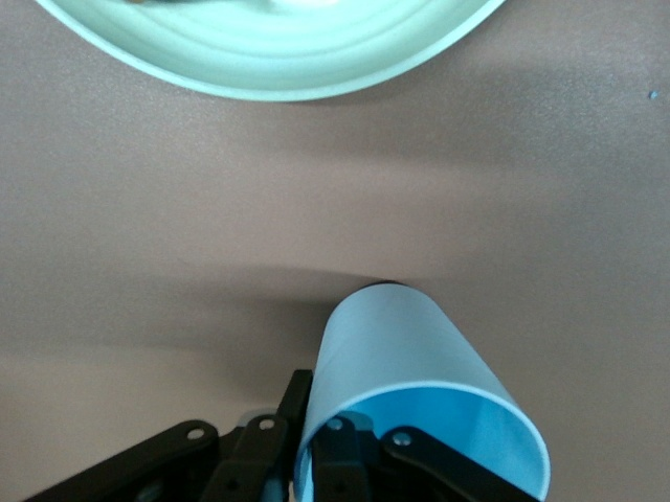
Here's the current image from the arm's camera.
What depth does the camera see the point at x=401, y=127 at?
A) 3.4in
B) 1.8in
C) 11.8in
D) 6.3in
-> D)
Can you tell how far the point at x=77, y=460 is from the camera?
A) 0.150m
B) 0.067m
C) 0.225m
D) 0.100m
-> C)
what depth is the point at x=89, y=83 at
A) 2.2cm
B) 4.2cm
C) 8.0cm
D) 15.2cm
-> D)
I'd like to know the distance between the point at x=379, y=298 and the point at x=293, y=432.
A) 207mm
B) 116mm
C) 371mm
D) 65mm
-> D)
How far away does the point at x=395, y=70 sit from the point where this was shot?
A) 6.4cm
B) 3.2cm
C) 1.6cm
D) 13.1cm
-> D)
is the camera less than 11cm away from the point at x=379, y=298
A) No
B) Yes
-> A)
